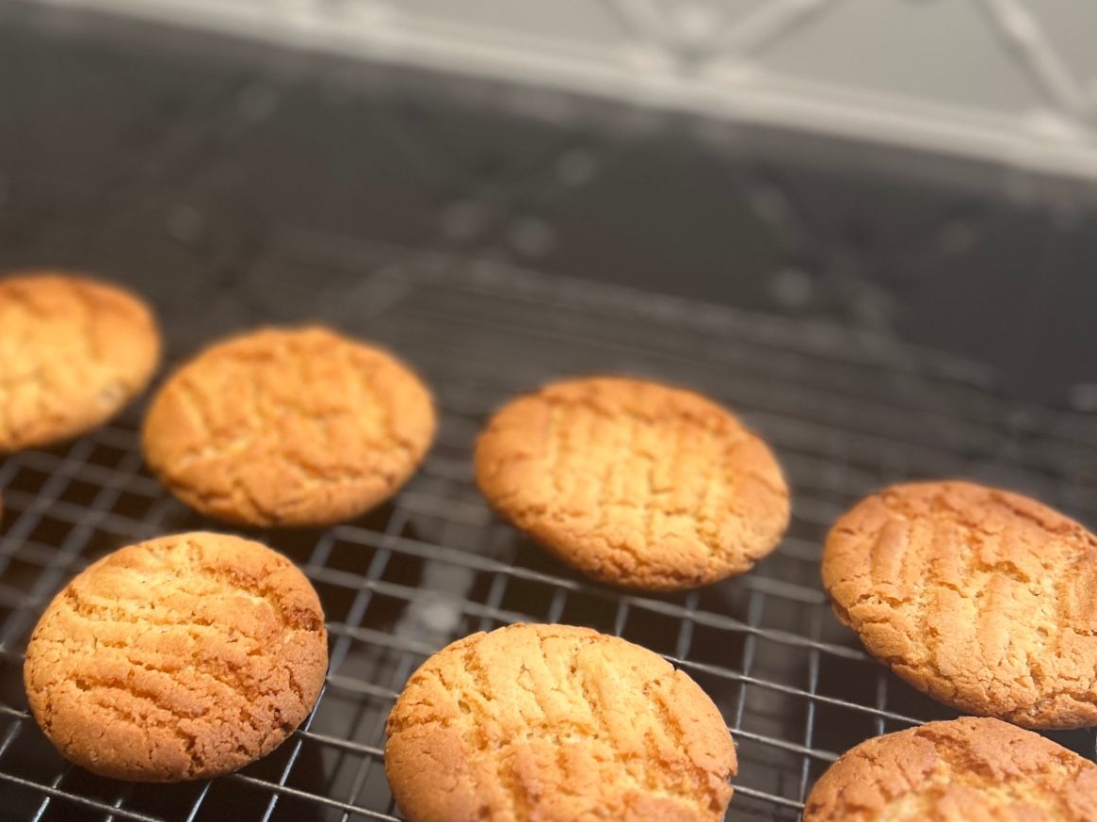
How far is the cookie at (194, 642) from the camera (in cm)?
27.4
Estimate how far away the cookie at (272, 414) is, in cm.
32.9
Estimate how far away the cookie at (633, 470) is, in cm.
31.4
